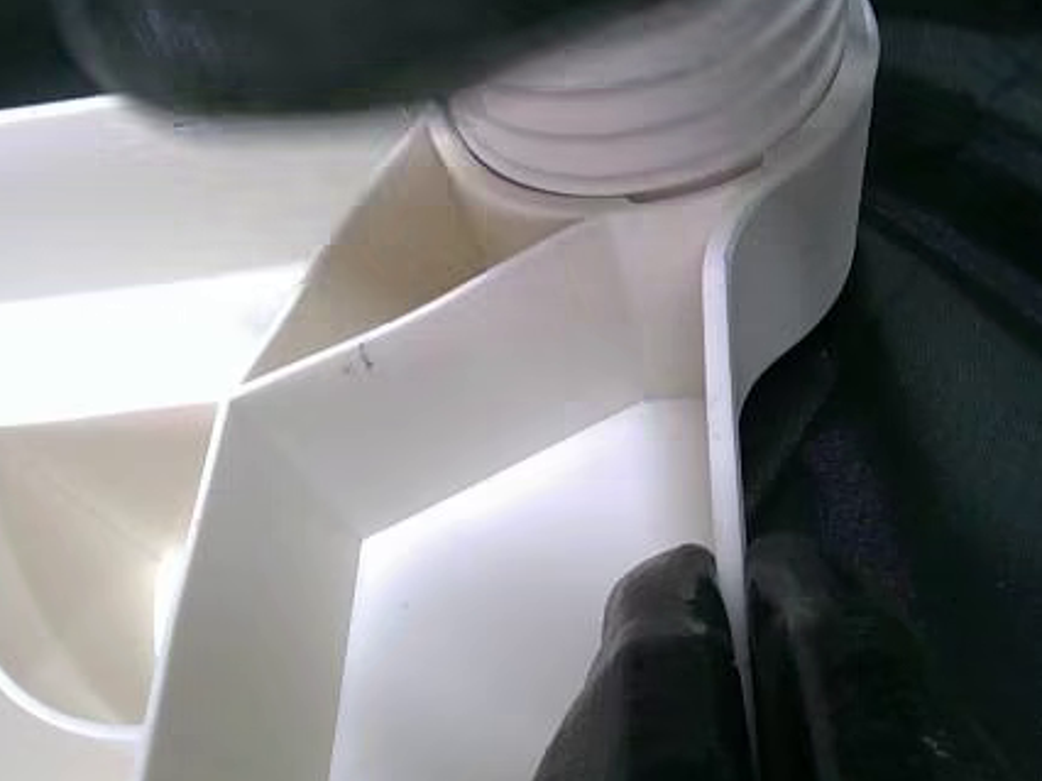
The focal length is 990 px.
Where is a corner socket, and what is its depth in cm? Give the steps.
Location: (644, 104)
Opposite edges: (499, 176), (843, 21)
Apparent size = √((843 - 499)² + (176 - 21)²) = 377 px
Actual size ≈ 4.3 cm
Distance from the camera = focal length · actual size / apparent size = 990 · 4.3 / 377 = 11.3 cm
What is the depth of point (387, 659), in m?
0.137
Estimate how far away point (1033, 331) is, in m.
0.135
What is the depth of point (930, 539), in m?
0.124
